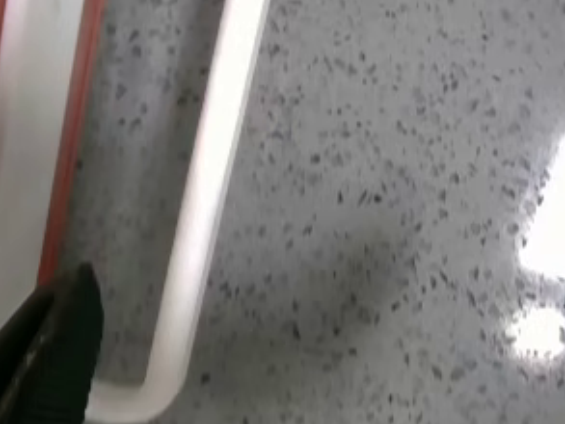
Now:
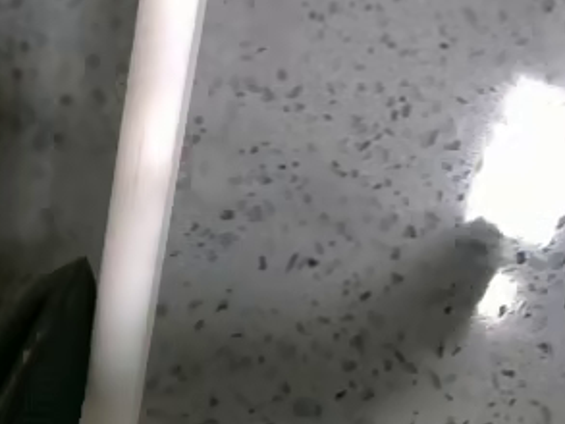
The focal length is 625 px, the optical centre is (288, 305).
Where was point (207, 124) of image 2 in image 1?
[305, 90]
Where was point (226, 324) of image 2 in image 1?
[310, 244]
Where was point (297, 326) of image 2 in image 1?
[364, 248]
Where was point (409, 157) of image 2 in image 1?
[456, 119]
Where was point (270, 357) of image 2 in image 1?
[342, 271]
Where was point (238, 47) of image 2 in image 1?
[331, 34]
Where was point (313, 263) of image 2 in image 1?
[378, 198]
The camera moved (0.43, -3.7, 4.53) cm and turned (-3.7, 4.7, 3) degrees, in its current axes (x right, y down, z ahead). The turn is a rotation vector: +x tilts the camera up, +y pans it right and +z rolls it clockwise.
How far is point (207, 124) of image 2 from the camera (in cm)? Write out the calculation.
In image 1: (305, 90)
Lens distortion: small
Corrected for the turn = (305, 90) rotated by (3.7, -4.7, -3) degrees = (241, 44)
Shift in y = 44 - 124 = -80 px
Pixels from centre = 44 - 305 = -261 px
Depth = (focal length · move down - pixels from centre · move ahead) / shift = (625 · (-3.7) - (-261) · 4.53) / (-80) = (-2312.5 - (-1182.33)) / (-80) = -1130.17 / (-80) = 14.1 cm
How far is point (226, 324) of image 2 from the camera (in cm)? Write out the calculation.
In image 1: (310, 244)
Lens distortion: small
Corrected for the turn = (310, 244) rotated by (3.7, -4.7, -3) degrees = (254, 203)
Shift in y = 203 - 324 = -121 px
Pixels from centre = 203 - 305 = -102 px
Depth = (focal length · move down - pixels from centre · move ahead) / shift = (625 · (-3.7) - (-102) · 4.53) / (-121) = (-2312.5 - (-462.06)) / (-121) = -1850.44 / (-121) = 15.3 cm
